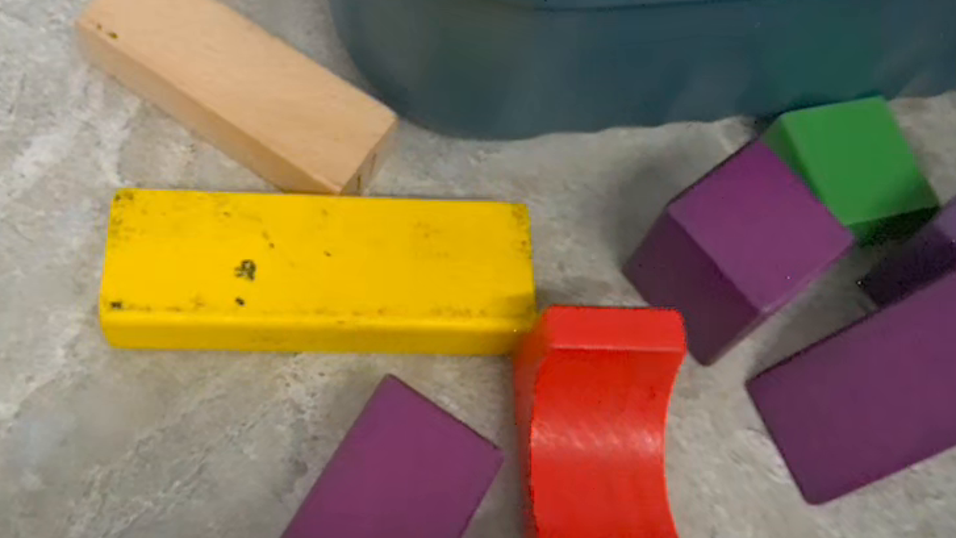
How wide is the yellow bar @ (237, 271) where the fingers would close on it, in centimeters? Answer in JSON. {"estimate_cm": 3.0}
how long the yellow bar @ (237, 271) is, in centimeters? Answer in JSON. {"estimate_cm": 8.8}
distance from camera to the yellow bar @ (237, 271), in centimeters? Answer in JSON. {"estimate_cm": 18.1}
